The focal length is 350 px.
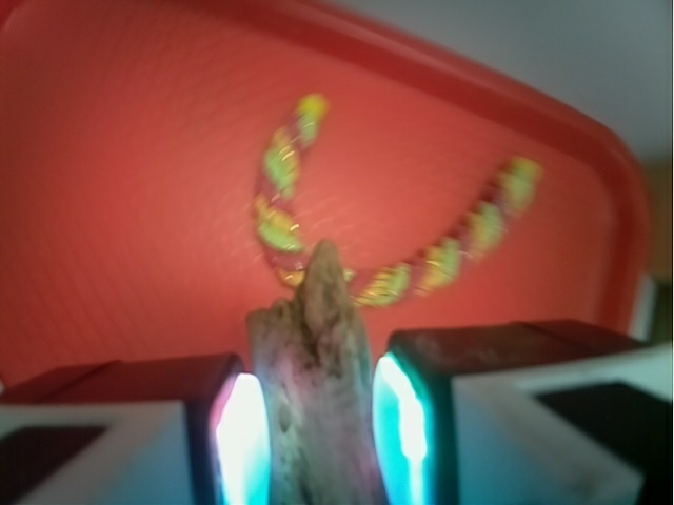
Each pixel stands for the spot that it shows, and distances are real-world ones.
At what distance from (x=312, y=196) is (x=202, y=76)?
0.264ft

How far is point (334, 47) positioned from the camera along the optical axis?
178 millimetres

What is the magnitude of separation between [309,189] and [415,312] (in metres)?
0.084

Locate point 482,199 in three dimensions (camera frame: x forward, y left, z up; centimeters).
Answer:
(19.1, -9.0, 3.2)

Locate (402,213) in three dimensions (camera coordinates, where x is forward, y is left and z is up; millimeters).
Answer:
(183, -43, 23)

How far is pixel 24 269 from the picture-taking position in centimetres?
15.3

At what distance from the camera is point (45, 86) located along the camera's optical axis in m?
0.155

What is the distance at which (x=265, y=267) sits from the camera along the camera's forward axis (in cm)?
17.0

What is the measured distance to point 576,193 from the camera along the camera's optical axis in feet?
0.663

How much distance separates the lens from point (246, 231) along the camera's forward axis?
169mm

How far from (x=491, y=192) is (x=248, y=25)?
15.7cm

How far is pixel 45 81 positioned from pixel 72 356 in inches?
5.26

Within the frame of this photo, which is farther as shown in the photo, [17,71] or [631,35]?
[631,35]

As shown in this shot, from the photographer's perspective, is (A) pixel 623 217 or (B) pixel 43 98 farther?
(A) pixel 623 217

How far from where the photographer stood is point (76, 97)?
15.8 centimetres

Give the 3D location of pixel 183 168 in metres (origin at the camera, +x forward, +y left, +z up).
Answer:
(0.165, 0.066, 0.043)

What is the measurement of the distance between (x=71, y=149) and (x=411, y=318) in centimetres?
18.7

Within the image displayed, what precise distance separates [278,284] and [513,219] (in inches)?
5.37

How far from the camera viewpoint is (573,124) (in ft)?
0.628

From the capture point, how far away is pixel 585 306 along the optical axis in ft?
0.659

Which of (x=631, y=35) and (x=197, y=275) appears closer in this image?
(x=197, y=275)
